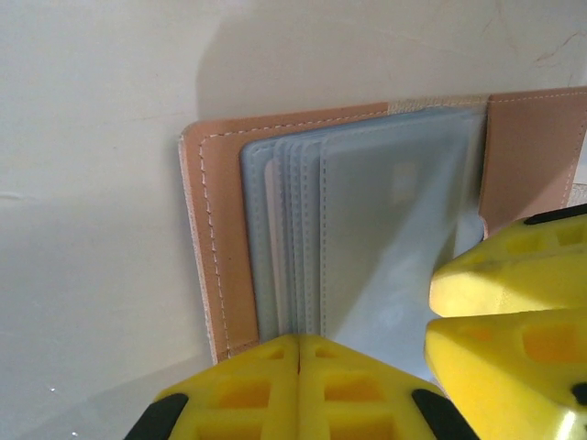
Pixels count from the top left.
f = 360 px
In camera coordinates, the point at [186, 362] has a depth of 8.8cm.
The depth of the point at [61, 333] is 7.0cm.
Looking through the camera, the point at [469, 213] is about 12.2cm away.
The point at [186, 362] lies at a distance from the point at [61, 333] of about 2.9cm.
Looking at the point at [556, 21] and the point at [432, 125], the one further back is the point at [556, 21].
The Euclidean distance from the point at [556, 21] to the point at [331, 278] measures 14.1cm.
The image puts the point at [492, 332] at a depth of 8.2cm.
The estimated distance from the point at [432, 125] to the point at [469, 213] is 4.2cm.
